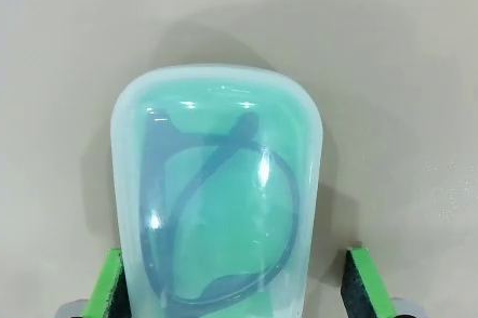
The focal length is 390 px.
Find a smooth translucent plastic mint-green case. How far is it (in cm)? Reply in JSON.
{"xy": [216, 143], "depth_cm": 11.0}
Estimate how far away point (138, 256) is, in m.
0.117
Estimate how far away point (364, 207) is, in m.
0.146
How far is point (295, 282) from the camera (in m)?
0.125
